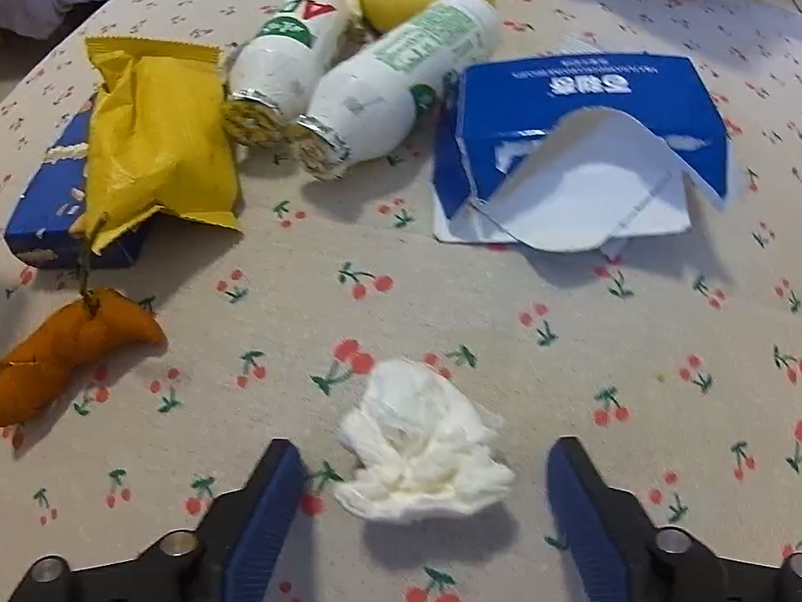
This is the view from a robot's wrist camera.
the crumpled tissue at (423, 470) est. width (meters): 0.036
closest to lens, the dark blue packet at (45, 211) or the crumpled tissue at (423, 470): crumpled tissue
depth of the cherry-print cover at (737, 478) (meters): 0.119
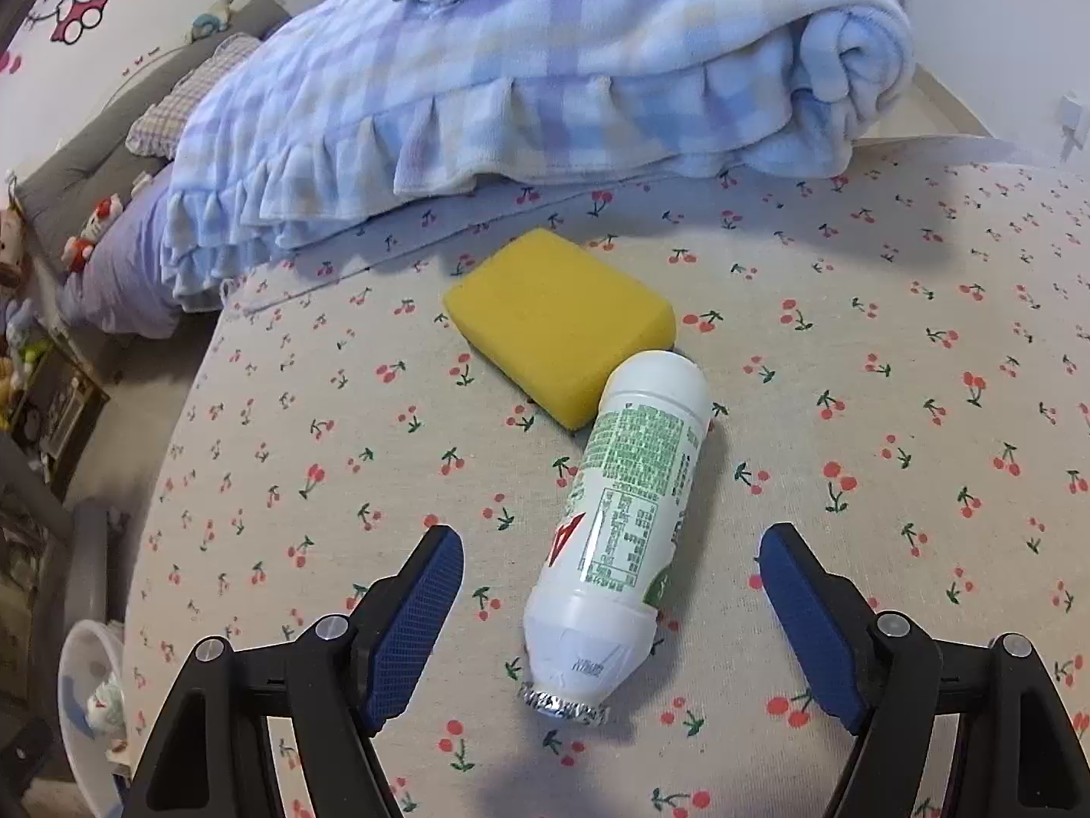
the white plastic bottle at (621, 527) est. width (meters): 0.033
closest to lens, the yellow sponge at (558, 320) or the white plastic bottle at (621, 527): white plastic bottle
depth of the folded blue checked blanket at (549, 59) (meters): 0.181
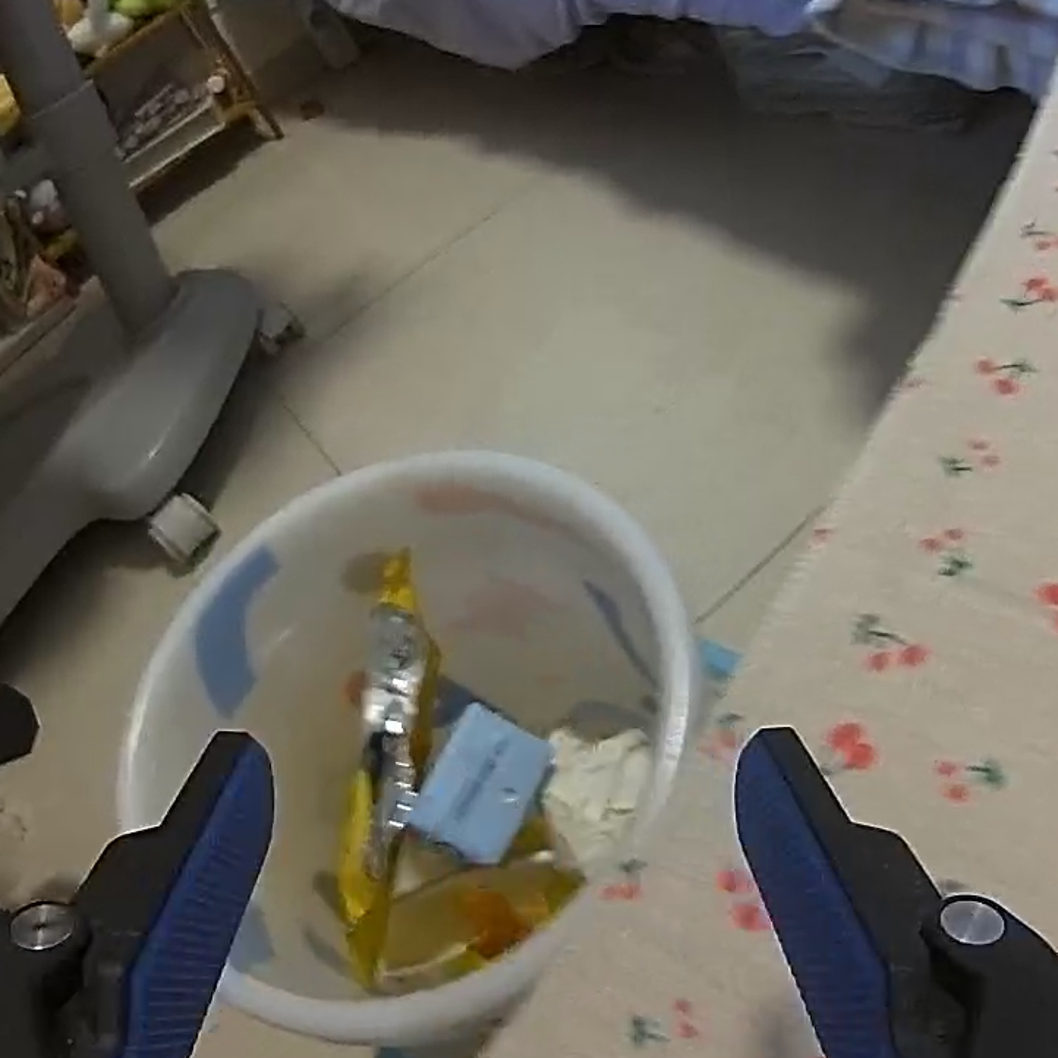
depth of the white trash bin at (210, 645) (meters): 0.303
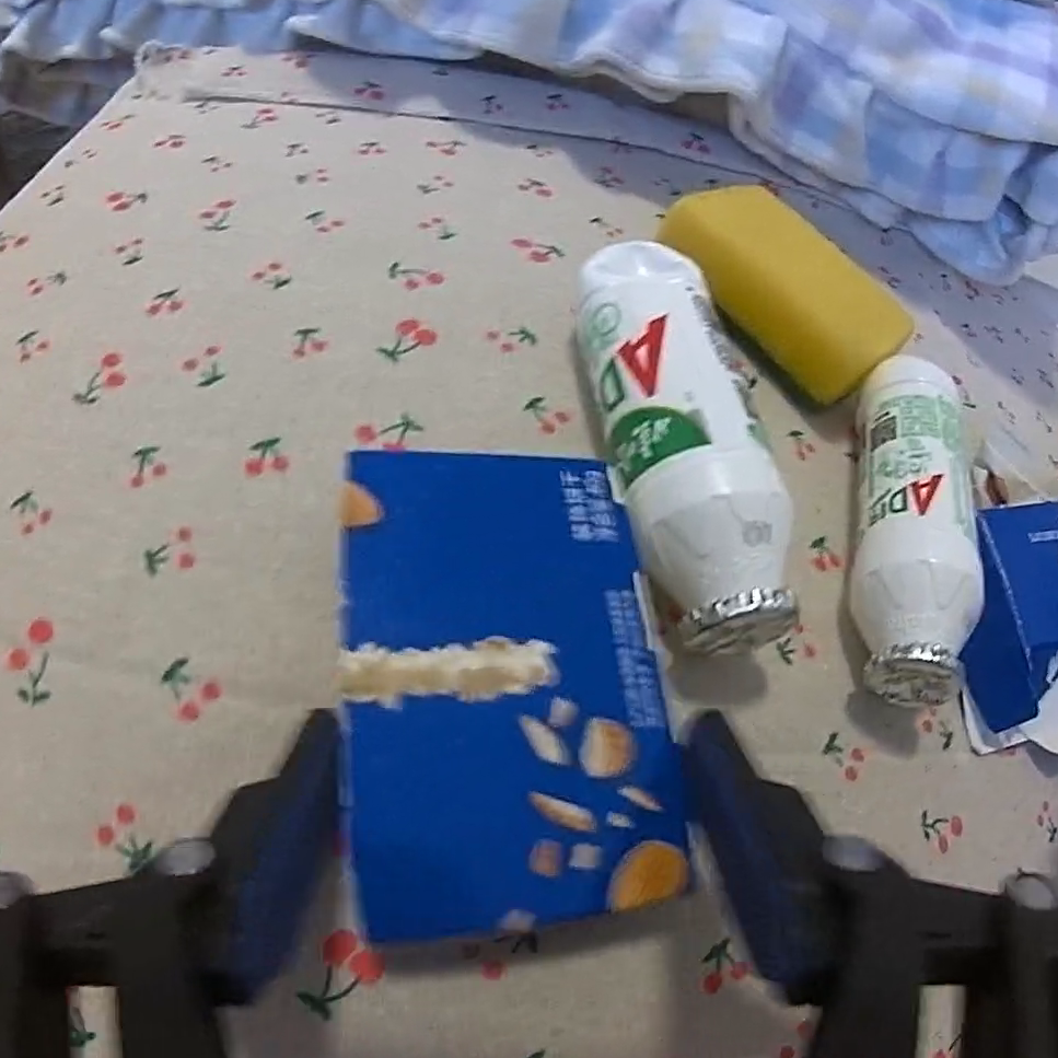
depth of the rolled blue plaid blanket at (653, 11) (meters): 0.200
